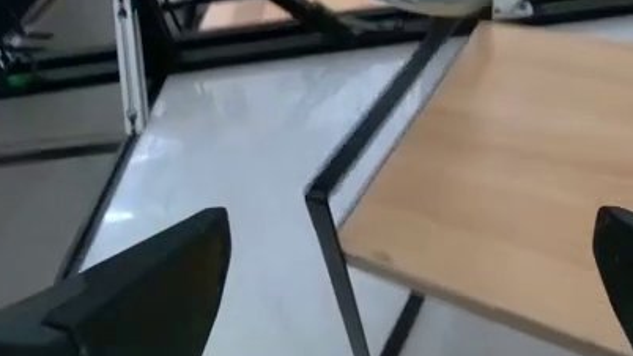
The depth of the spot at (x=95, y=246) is 46.1 centimeters.
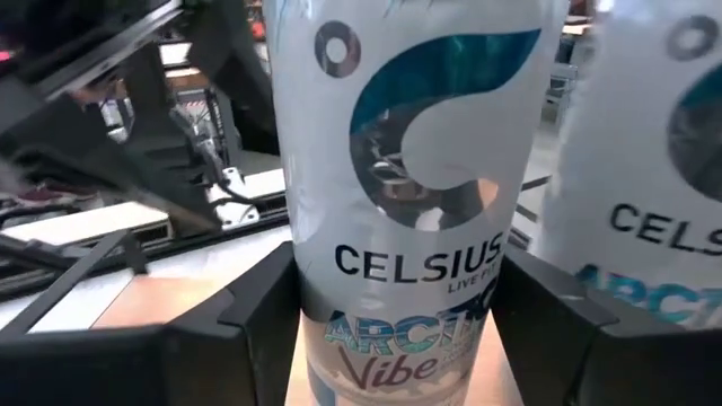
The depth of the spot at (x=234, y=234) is 50.6 centimeters.
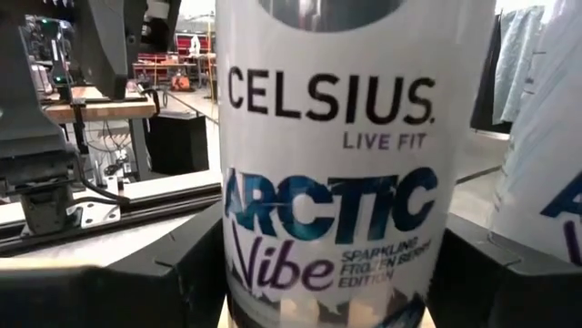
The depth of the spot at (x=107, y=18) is 13.8 centimeters.
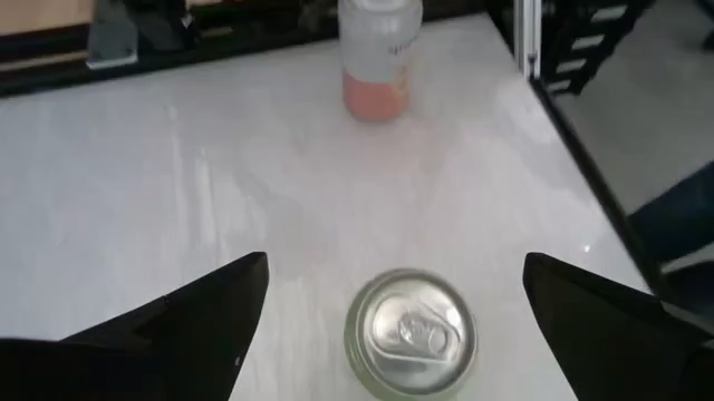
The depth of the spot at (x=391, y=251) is 30.7 centimeters.
